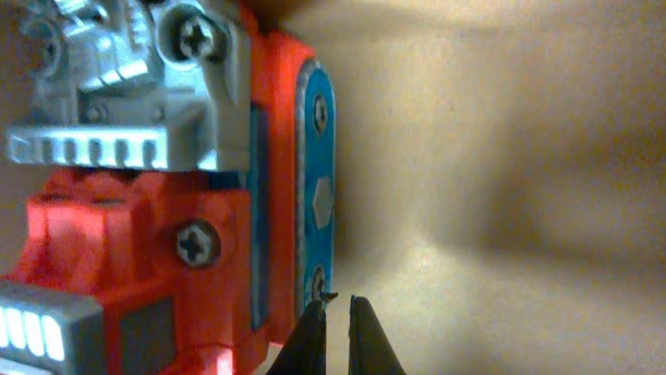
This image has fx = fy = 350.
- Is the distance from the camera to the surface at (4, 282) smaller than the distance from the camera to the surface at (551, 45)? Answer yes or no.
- Yes
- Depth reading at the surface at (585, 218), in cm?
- 10.4 centimeters
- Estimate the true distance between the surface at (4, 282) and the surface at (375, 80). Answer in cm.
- 10.8 centimeters
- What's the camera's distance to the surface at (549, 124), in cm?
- 10.5 centimeters
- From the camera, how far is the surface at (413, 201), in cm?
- 11.9 centimeters
